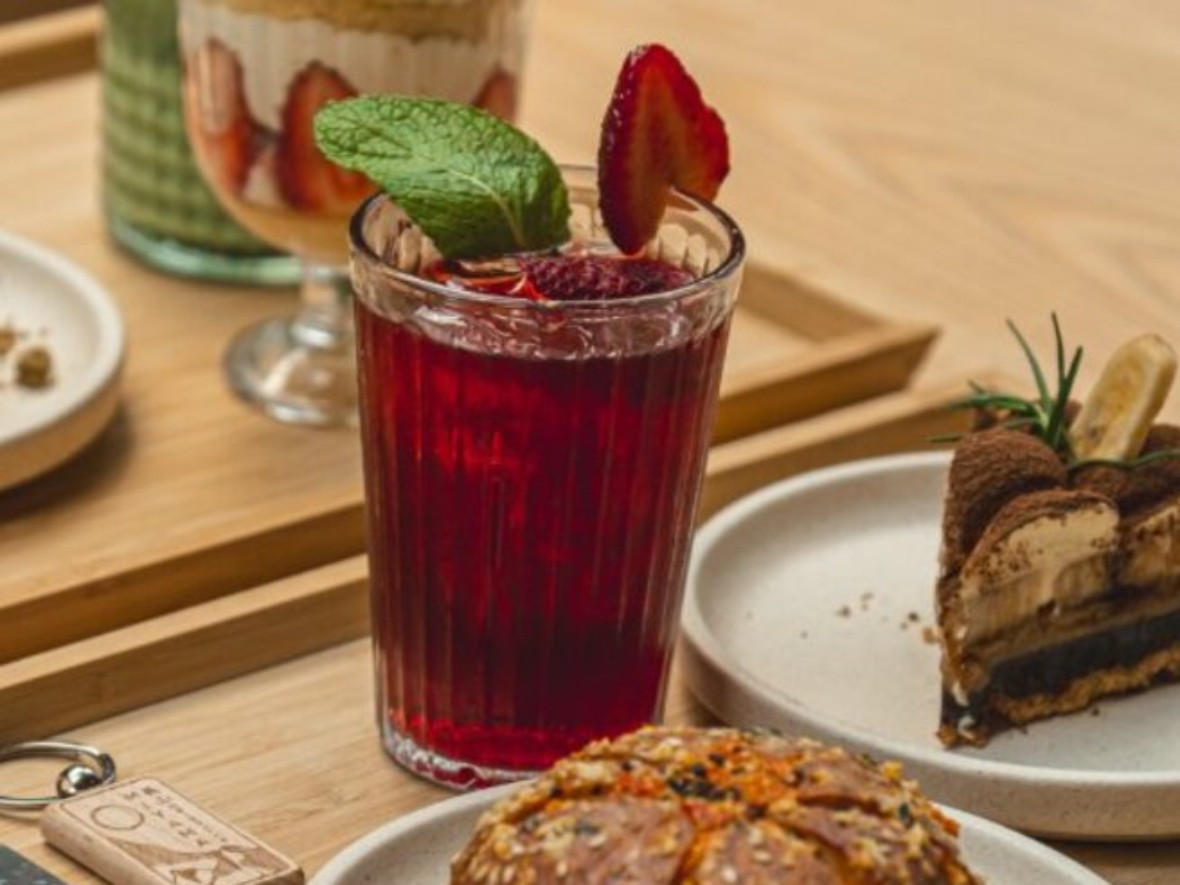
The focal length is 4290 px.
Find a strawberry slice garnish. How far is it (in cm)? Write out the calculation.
Position in the image: (655, 146)
Edge pixels: (635, 252), (673, 53)
Span in pixels = sqrt((673 - 635)**2 + (252 - 53)**2) = 203 px
True span ~ 4.1 cm
Depth = focal length * true span / span in pixels = 4290 * 4.1 / 203 = 86.6 cm
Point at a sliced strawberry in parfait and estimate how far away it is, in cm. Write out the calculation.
Position in the image: (223, 117)
Edge pixels: (211, 40), (234, 191)
Span in pixels = sqrt((234 - 211)**2 + (191 - 40)**2) = 153 px
True span ~ 3.7 cm
Depth = focal length * true span / span in pixels = 4290 * 3.7 / 153 = 103.7 cm
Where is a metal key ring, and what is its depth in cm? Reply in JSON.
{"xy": [67, 783], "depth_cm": 87.6}
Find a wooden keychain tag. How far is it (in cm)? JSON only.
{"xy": [171, 853], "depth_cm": 83.8}
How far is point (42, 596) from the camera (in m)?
0.922
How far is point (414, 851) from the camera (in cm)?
82.5
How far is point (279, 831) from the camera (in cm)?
86.4
